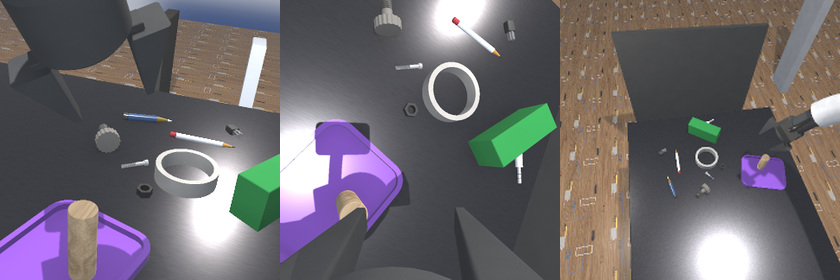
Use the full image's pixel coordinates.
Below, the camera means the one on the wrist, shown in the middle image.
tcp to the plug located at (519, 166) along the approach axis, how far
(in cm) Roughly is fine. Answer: About 26 centimetres, forward only.
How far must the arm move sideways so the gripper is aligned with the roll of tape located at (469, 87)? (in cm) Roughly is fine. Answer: 8 centimetres to the right, roughly.
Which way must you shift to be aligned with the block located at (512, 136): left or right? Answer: Right!
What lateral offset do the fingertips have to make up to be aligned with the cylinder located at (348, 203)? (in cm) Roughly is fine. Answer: Something like 7 centimetres to the left.
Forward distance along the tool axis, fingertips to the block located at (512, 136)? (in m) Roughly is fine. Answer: 0.21 metres more.
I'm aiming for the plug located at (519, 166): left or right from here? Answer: Easy: right.
